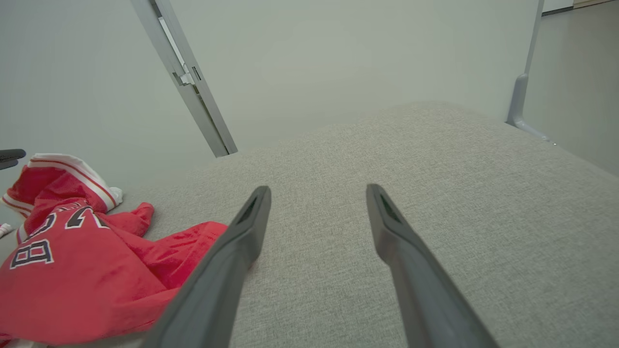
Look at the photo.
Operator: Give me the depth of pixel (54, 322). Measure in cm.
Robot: 17.7 cm
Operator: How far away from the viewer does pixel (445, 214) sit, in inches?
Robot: 8.8 in
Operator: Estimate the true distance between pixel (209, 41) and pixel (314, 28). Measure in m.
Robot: 0.267 m
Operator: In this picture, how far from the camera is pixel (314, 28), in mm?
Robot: 603 mm
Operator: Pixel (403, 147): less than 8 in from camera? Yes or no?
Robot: no
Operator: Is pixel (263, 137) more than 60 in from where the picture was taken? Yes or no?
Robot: no
